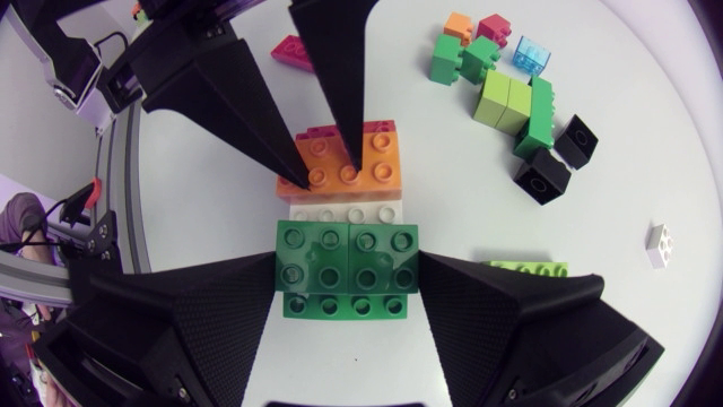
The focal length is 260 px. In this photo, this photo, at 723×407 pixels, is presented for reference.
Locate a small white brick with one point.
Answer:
(658, 244)

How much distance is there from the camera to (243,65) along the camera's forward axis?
3.69 inches

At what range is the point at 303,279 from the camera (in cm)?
11.2

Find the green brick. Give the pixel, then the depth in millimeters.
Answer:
(342, 247), 117 millimeters

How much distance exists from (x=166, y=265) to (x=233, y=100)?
20.2 cm

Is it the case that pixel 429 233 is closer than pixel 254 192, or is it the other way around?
pixel 429 233

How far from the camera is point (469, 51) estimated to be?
16.7 centimetres

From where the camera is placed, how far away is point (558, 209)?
149 mm

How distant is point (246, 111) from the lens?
8.7 centimetres

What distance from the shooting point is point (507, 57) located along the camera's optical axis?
196 millimetres

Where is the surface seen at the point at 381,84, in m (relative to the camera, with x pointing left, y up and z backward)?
(-0.025, 0.091, -0.206)

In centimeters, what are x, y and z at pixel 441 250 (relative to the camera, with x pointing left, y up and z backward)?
(-5.8, -3.9, -15.8)

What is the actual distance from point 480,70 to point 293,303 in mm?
211

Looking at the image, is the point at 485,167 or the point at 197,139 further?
the point at 197,139

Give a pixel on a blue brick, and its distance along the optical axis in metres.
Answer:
(529,53), 0.163 metres

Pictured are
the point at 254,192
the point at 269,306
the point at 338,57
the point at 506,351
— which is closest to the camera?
the point at 506,351

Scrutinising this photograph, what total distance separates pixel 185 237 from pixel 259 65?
7.54 inches

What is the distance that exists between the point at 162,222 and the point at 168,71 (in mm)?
203

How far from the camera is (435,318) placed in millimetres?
91

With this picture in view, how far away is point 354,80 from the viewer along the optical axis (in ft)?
0.256
